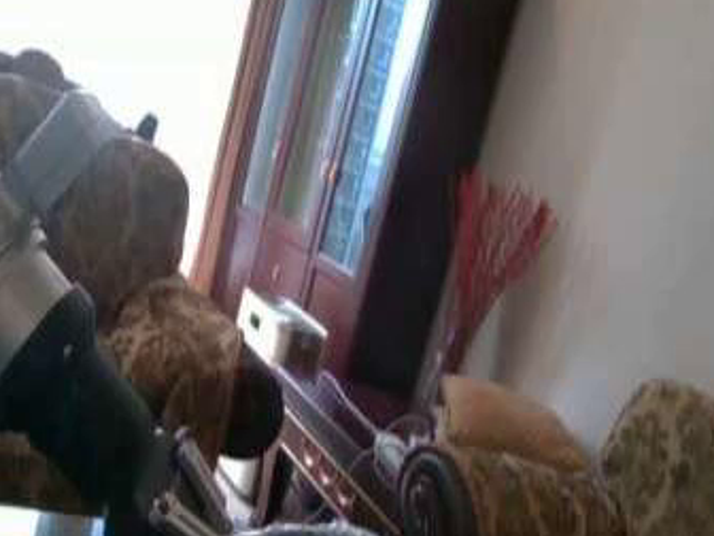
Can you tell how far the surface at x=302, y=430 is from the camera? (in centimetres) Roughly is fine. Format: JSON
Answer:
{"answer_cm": 237}
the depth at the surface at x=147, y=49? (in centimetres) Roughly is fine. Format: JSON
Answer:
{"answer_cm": 402}
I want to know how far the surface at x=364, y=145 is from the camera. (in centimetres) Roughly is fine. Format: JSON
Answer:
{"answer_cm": 322}
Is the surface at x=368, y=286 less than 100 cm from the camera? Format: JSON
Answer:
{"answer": false}
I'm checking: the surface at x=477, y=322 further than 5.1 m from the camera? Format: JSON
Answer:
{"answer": false}
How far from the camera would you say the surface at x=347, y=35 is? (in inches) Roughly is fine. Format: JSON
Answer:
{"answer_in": 137}
